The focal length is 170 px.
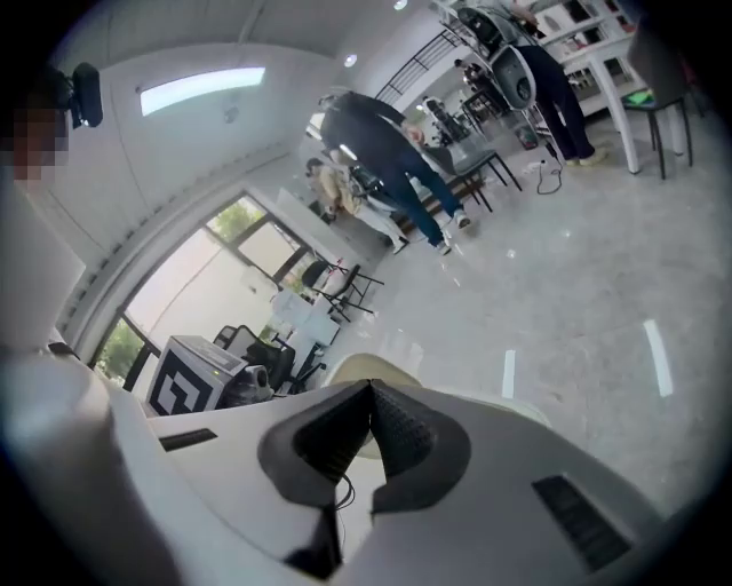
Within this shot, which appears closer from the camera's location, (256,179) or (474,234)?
(474,234)

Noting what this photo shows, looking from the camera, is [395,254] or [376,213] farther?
[395,254]

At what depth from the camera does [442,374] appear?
79.1 cm

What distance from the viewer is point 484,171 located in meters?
1.741

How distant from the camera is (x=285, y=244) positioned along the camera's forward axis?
2767 millimetres

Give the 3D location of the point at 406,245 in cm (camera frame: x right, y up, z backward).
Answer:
(51.3, 70.1, -234.7)

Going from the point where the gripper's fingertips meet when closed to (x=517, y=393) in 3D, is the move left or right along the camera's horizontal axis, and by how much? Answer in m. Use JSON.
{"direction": "right", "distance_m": 0.546}

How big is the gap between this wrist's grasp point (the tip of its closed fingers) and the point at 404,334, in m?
1.182

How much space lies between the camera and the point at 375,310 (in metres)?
1.821

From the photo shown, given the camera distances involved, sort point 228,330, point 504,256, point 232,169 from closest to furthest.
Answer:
point 504,256, point 228,330, point 232,169

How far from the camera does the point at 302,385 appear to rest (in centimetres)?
181.5

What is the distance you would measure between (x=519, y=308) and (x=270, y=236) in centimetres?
325.8

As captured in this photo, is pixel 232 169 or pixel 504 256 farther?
pixel 232 169

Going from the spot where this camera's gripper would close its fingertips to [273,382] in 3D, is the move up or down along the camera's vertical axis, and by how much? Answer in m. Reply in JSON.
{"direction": "down", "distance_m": 0.803}

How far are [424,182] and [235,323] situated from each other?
2.816m

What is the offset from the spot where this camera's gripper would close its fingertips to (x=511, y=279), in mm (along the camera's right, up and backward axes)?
(766, 138, -673)

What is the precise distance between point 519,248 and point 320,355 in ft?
7.527

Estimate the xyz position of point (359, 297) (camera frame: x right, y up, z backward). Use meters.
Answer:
(-0.138, -0.018, -2.386)

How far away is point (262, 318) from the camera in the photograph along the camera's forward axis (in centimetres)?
232.9

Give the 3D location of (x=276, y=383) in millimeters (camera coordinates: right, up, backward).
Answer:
(-905, -854, -1465)

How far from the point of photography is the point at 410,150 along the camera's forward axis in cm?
109.1

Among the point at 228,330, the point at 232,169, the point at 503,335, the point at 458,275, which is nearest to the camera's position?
the point at 503,335

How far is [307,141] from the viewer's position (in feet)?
10.046

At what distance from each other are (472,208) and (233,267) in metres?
3.200

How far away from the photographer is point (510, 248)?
890mm

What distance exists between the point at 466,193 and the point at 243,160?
139.36 inches

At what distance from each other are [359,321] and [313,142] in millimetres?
4202
